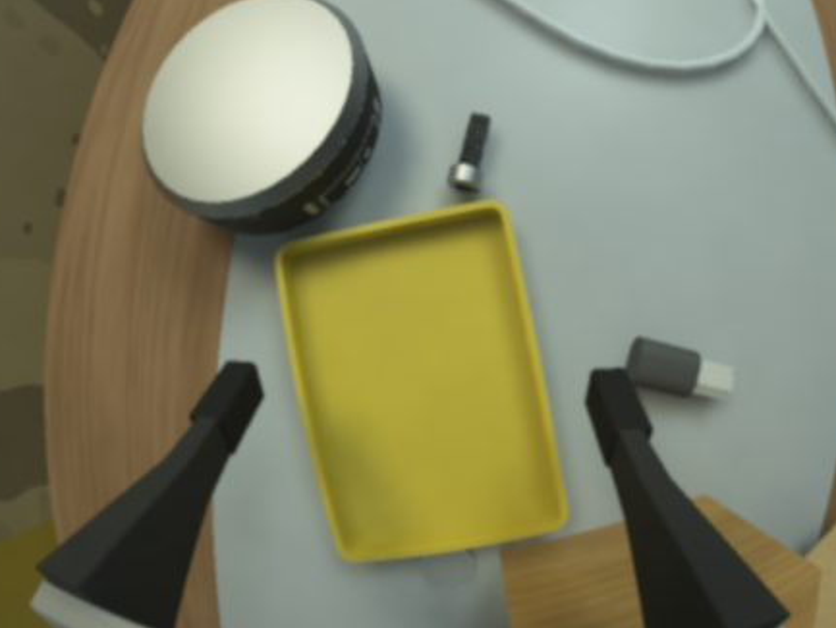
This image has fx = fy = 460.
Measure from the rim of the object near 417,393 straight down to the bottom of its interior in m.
0.009 m

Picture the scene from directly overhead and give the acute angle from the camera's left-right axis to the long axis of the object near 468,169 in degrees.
77 degrees

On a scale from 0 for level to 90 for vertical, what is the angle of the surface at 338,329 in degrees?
0 degrees

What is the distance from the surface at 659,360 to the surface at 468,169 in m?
0.087 m

